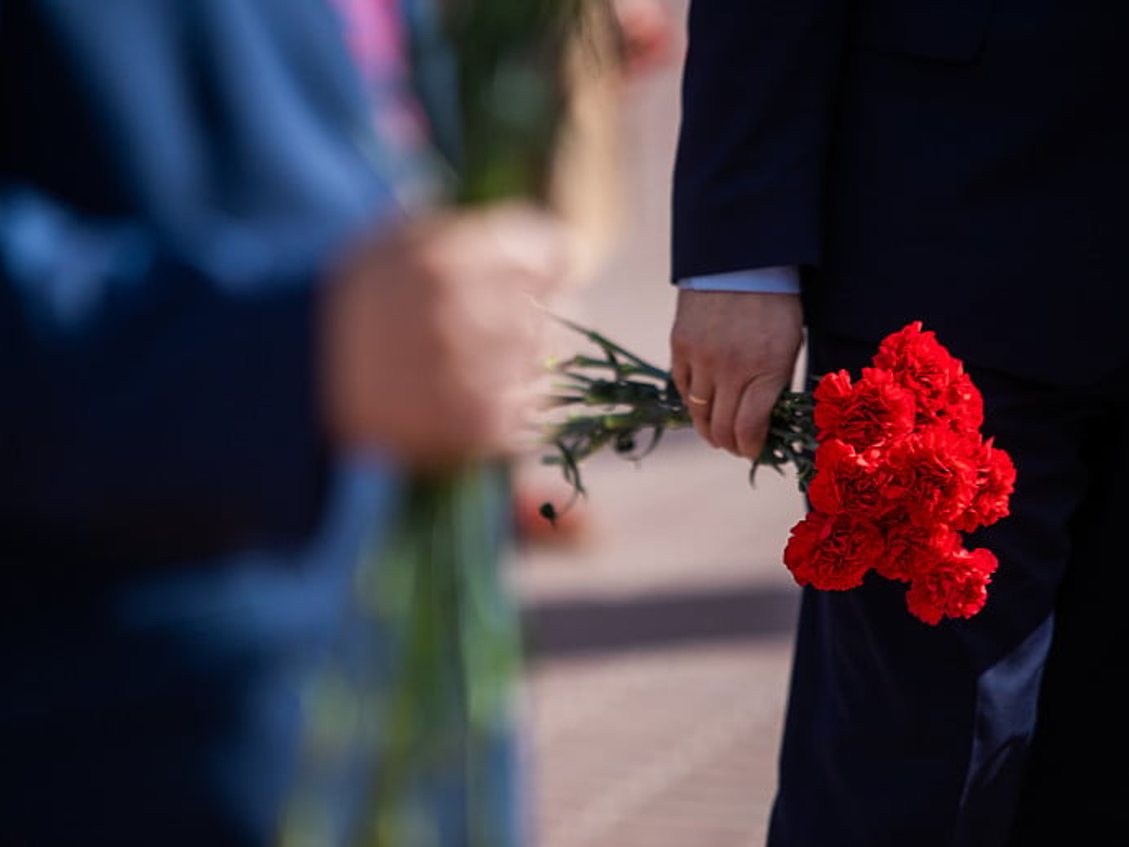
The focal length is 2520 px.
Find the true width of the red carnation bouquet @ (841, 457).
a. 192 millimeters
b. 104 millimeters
a
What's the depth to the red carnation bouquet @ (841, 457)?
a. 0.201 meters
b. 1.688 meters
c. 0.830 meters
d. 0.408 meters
b
